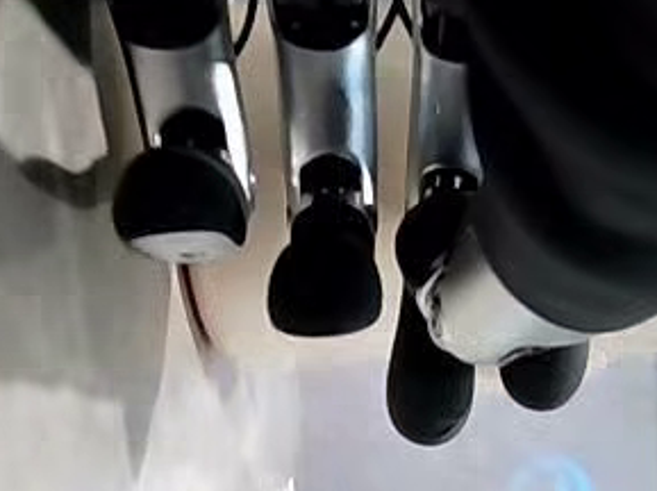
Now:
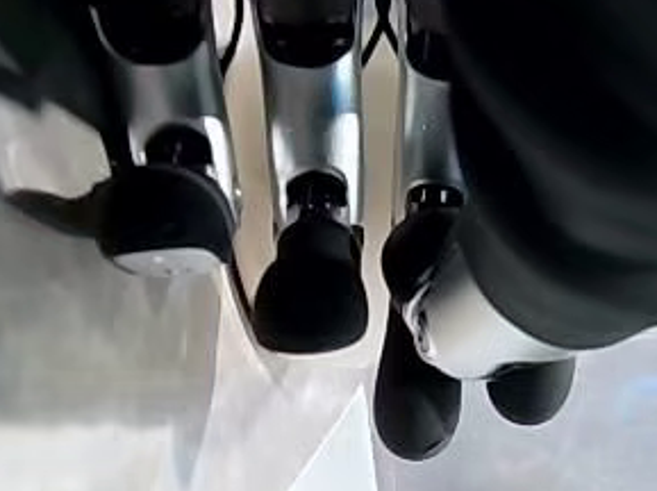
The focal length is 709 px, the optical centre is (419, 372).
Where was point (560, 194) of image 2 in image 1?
on the gripper
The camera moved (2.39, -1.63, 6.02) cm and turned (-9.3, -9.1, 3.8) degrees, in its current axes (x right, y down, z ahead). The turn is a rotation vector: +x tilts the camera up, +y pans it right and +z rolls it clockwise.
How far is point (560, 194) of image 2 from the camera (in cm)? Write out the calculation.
Same point in image 1: it moves with the camera, so can't triangulate
Depth ≈ 6.3 cm
